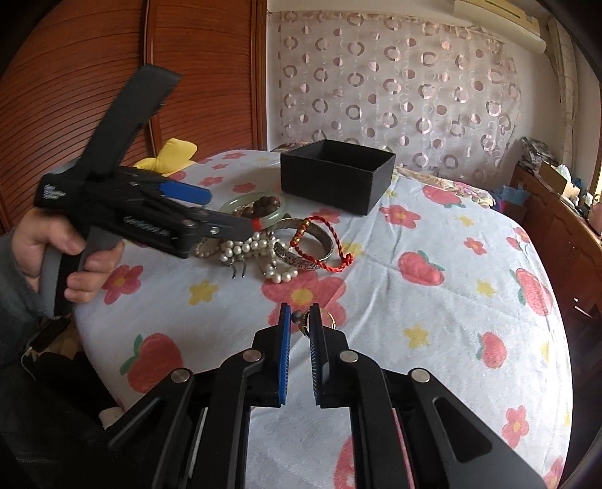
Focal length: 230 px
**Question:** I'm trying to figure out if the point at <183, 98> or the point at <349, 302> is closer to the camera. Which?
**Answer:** the point at <349, 302>

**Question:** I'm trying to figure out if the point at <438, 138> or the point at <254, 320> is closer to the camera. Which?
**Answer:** the point at <254, 320>

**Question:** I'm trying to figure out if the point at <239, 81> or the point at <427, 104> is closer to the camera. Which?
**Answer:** the point at <239, 81>

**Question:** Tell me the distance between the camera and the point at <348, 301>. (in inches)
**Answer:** approx. 6.8 in

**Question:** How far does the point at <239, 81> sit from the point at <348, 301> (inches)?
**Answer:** approx. 52.8 in

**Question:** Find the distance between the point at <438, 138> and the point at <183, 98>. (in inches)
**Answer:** approx. 75.7 in

